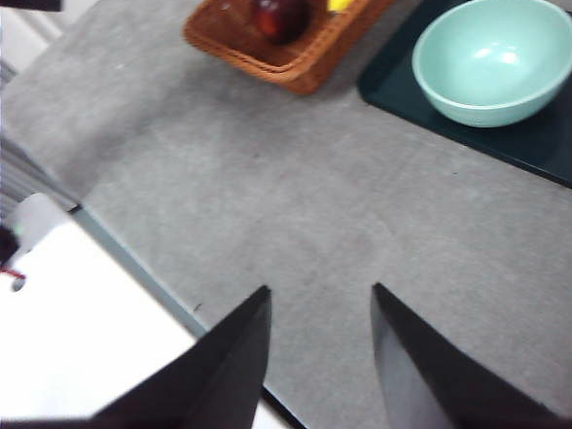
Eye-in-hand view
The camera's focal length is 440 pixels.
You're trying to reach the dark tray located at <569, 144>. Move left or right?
right
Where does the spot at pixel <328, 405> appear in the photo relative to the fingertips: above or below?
below
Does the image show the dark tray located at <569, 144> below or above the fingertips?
above
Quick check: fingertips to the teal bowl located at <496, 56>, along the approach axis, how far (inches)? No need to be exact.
approximately 12 inches
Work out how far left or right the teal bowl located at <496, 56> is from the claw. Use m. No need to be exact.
0.16 meters right
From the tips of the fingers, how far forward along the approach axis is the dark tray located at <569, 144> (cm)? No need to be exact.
approximately 23 centimeters
